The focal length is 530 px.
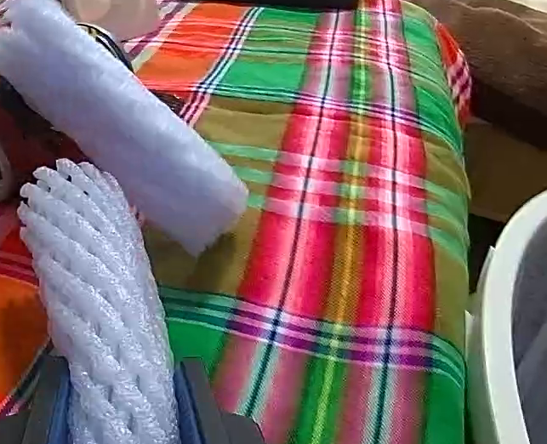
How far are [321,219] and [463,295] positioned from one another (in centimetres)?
6.0

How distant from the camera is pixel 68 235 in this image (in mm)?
127

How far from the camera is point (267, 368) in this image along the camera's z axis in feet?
0.48

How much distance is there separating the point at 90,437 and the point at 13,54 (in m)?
0.13

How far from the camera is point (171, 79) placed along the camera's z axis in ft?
0.91

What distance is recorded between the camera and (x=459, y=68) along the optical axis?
48.3 centimetres

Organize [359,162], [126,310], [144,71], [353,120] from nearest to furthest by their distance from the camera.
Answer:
[126,310] → [359,162] → [353,120] → [144,71]

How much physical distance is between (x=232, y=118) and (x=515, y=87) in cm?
43.5

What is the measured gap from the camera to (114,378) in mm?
99

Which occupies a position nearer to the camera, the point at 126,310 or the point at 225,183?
the point at 126,310

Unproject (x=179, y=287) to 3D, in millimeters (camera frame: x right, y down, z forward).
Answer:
(-31, 21, 168)

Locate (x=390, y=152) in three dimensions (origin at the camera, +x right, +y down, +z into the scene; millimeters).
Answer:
(54, -30, 230)

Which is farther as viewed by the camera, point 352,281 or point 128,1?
point 128,1

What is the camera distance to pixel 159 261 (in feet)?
0.58

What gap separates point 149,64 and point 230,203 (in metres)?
0.17

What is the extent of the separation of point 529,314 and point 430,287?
0.401 feet

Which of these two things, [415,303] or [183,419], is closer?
[183,419]

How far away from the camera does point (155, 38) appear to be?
0.32 m

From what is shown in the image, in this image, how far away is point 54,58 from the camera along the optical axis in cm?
15.2

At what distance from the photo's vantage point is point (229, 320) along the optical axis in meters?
0.16

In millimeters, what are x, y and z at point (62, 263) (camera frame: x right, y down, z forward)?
(-51, 10, 120)

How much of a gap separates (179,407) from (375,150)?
0.16 m

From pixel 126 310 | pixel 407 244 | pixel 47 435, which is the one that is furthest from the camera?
pixel 407 244
